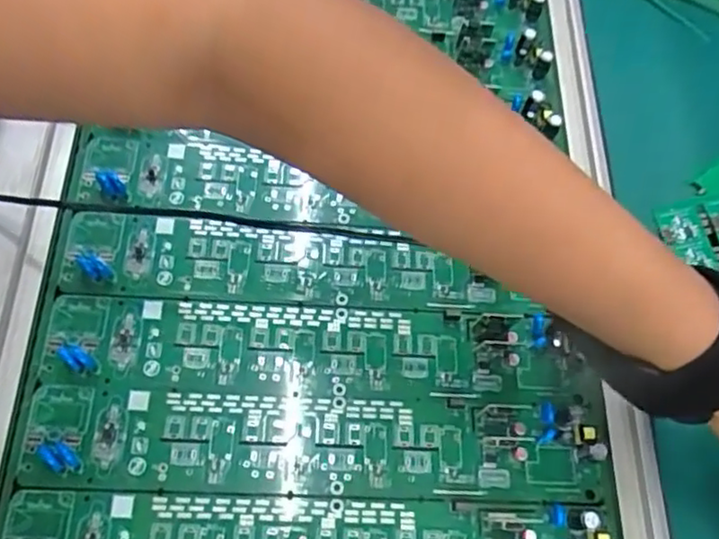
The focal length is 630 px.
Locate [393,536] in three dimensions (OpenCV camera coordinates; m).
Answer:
(0.016, 0.127, 0.302)

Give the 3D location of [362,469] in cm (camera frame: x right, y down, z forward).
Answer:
(0.2, 9.9, 31.5)

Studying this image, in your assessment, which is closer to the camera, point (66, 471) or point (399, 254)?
point (66, 471)

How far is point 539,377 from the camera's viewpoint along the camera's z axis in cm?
34.6

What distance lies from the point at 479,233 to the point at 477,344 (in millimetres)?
128

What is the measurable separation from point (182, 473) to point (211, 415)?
3.0 cm

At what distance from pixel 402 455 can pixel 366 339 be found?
0.206 ft

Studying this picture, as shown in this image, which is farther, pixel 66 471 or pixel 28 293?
pixel 28 293

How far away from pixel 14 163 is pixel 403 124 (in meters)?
0.248

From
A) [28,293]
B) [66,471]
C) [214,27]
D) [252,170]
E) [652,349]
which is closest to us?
[214,27]

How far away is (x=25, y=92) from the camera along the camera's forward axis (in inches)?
7.81

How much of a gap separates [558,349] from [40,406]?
0.889 ft

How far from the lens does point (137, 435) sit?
1.013 feet

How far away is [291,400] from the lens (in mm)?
325

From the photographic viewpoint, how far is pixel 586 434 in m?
0.327

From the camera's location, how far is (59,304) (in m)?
0.332

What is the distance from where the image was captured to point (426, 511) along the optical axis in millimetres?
309

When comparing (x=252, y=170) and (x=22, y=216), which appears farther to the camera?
(x=252, y=170)

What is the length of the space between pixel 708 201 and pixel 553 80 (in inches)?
5.21

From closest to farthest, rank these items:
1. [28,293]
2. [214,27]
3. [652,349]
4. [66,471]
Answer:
[214,27] < [652,349] < [66,471] < [28,293]

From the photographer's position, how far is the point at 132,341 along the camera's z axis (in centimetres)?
32.8

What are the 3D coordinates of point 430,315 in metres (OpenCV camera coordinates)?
(0.040, 0.026, 0.353)

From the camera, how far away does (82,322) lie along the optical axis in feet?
1.083
